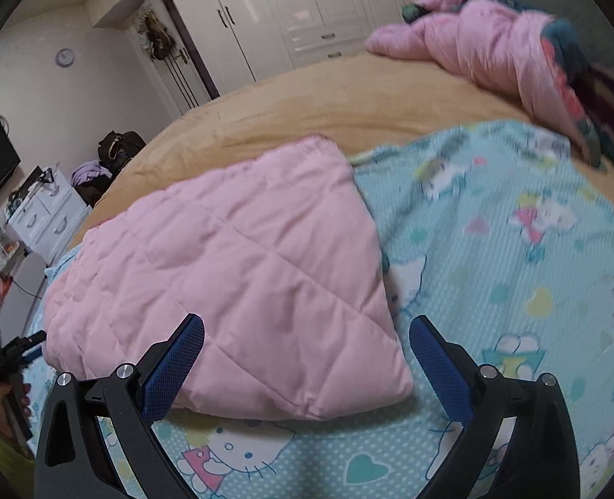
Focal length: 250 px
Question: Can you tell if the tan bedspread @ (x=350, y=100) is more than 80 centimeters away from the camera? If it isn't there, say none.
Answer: No.

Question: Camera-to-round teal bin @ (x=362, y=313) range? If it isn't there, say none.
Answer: none

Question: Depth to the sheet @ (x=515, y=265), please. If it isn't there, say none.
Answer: Approximately 17.9 centimeters.

